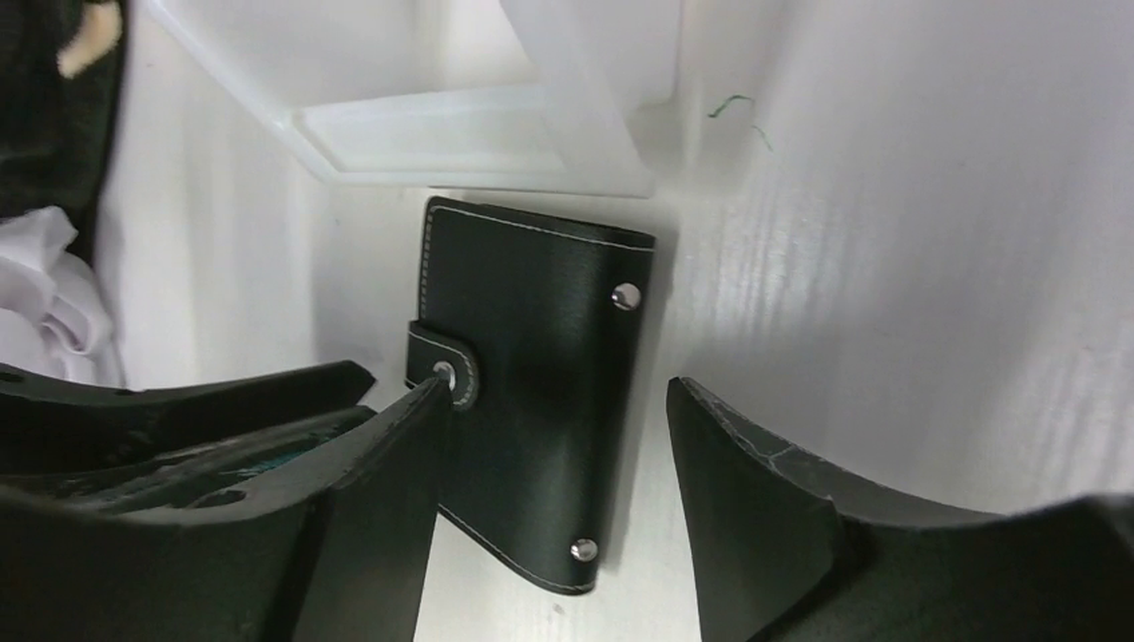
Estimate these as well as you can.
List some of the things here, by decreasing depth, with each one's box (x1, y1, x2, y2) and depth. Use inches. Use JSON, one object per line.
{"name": "white cloth", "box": [0, 207, 122, 387], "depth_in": 15.9}
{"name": "black fabric item", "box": [0, 0, 124, 262], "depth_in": 14.4}
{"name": "black fabric item", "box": [0, 361, 374, 475], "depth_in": 7.1}
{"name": "black leather wallet", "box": [407, 198, 655, 595], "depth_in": 6.3}
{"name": "white plastic container", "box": [150, 0, 681, 197], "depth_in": 4.4}

